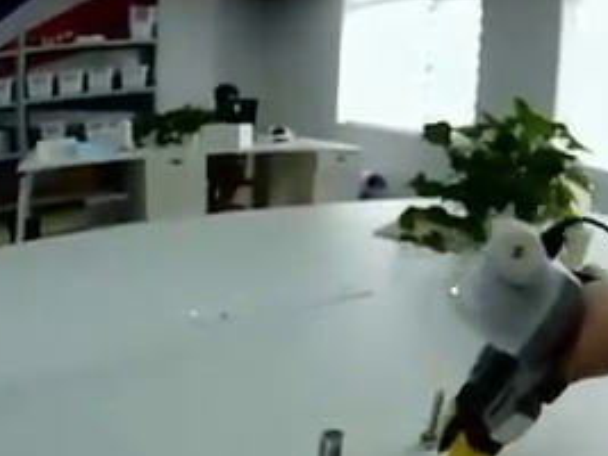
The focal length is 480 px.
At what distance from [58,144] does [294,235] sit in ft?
8.46

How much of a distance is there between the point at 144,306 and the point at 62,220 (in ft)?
12.17

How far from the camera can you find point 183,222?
3.849 ft

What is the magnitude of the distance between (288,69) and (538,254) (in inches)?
213.08

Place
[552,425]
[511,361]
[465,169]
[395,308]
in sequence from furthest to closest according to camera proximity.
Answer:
[465,169]
[395,308]
[552,425]
[511,361]

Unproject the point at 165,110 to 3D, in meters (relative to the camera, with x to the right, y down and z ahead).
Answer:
(-1.520, -1.366, 5.179)

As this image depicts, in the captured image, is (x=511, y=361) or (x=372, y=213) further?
(x=372, y=213)

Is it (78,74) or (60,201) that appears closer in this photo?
(60,201)

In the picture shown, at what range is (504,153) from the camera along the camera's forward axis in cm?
104.7

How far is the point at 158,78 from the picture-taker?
511.2 centimetres

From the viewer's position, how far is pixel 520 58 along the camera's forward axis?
2675mm

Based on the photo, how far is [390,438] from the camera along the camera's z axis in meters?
0.42

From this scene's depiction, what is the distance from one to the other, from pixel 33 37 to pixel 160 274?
518.7 cm

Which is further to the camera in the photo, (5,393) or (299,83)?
(299,83)

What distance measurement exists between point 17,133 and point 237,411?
515.6cm

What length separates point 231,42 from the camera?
219.39 inches

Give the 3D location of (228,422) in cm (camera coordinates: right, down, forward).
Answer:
(-7.2, 18.3, 42.7)

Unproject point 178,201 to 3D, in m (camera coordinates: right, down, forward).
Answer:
(-0.804, -0.187, 3.068)

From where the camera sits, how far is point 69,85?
459.6 centimetres

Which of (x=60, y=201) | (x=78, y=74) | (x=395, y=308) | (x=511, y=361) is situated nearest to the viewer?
(x=511, y=361)

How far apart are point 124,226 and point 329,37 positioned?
13.384 feet

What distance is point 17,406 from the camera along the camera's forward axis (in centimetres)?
42.0

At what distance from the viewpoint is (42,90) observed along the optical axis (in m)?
4.47
